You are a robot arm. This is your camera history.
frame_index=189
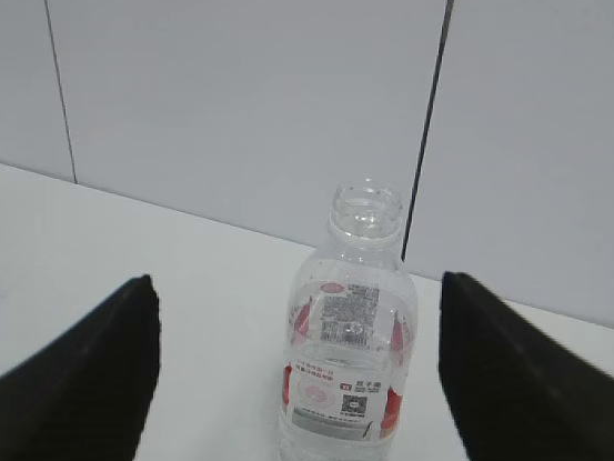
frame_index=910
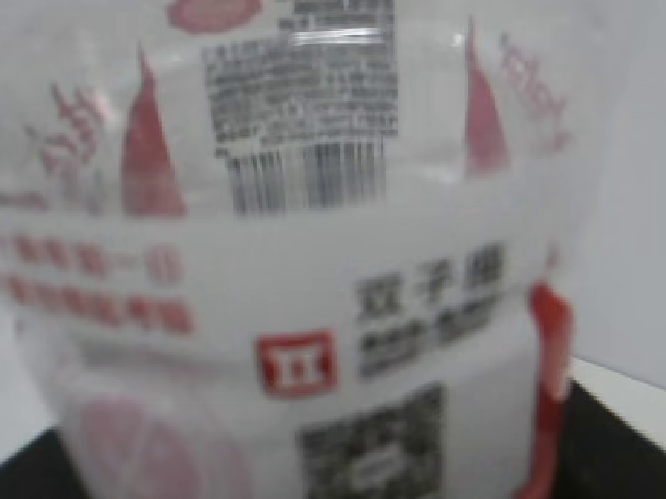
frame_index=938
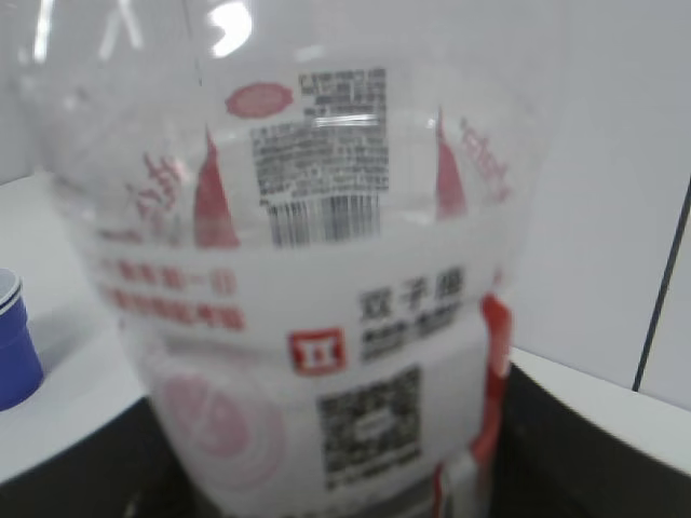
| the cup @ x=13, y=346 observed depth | 37.4cm |
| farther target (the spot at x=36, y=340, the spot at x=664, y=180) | The spot at x=36, y=340 |
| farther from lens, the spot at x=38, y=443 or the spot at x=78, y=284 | The spot at x=78, y=284 |
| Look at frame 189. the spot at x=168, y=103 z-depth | 55.5cm |
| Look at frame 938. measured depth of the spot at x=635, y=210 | 31.1cm |
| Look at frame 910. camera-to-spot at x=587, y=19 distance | 31.3cm |
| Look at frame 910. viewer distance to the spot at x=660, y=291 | 36.4cm |
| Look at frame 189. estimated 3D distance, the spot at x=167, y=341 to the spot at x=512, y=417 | 40.7cm |
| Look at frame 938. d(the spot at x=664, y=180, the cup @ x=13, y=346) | 43.0cm |
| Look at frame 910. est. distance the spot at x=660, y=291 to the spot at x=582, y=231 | 4.6cm |
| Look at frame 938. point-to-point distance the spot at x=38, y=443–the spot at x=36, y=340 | 12.3cm |
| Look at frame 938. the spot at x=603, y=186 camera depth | 31.6cm |
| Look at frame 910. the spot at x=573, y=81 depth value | 32.3cm |
